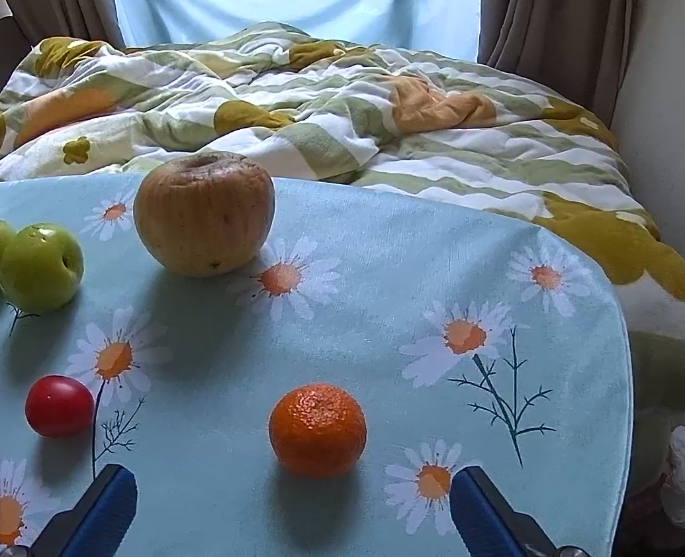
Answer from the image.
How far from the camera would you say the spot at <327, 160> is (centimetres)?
56.3
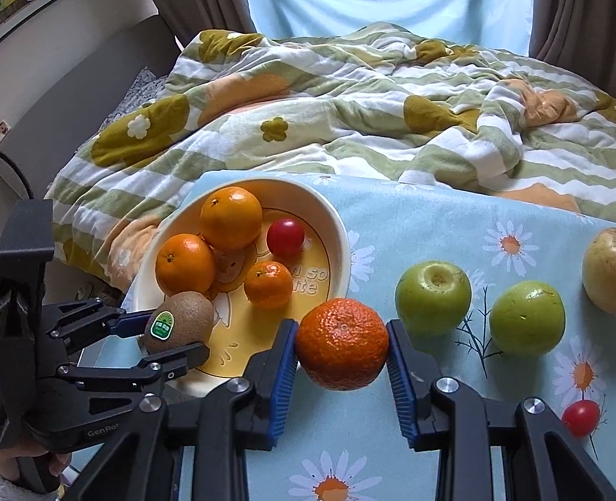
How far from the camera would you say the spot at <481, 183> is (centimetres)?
43.3
